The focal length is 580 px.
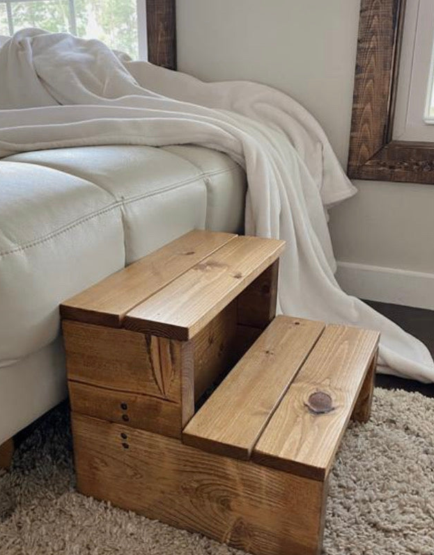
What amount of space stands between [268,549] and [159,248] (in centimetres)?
58

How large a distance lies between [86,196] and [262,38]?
45.6 inches

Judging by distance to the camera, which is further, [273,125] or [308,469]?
[273,125]

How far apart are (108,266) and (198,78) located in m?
1.19

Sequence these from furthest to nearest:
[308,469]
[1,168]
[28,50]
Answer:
[28,50], [1,168], [308,469]

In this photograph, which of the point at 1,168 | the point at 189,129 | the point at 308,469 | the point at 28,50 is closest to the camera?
the point at 308,469

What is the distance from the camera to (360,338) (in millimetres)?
1199

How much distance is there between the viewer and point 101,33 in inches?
85.3

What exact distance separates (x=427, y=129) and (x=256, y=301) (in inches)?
36.2

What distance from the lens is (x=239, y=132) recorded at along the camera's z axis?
1443mm

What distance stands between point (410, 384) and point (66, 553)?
0.89m

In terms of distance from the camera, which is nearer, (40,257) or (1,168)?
(40,257)

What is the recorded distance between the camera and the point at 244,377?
103cm

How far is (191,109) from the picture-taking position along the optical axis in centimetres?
150

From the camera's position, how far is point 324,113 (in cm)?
187

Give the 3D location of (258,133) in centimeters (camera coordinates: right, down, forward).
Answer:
(11, -40, 160)

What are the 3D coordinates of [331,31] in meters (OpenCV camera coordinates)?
(0.35, -0.75, 1.79)

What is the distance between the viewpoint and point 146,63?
6.24 ft

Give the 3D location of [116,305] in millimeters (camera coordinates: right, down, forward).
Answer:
(-154, 43, 891)

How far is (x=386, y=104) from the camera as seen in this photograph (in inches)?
69.8

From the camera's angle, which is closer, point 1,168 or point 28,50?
point 1,168

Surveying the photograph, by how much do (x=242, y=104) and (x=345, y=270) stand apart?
65cm

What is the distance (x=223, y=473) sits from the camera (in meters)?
0.88
